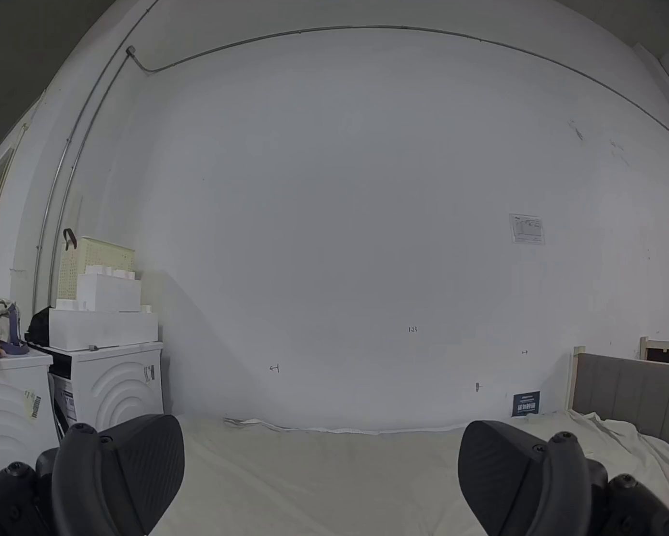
farther one between pixel (x=550, y=174) and the bed @ (x=313, y=525)	Pixel (x=550, y=174).
pixel (x=379, y=126) range from camera	1.4 meters.
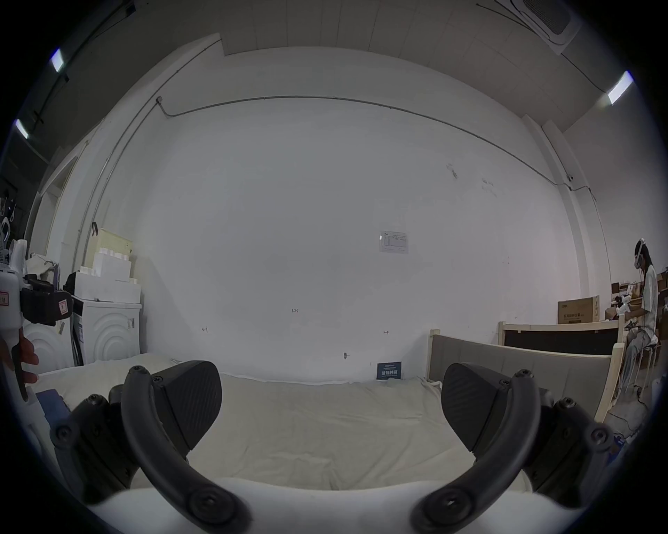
farther one between pixel (x=280, y=215) and pixel (x=446, y=120)	Pixel (x=446, y=120).
pixel (x=386, y=246) range from camera	1.4 meters.
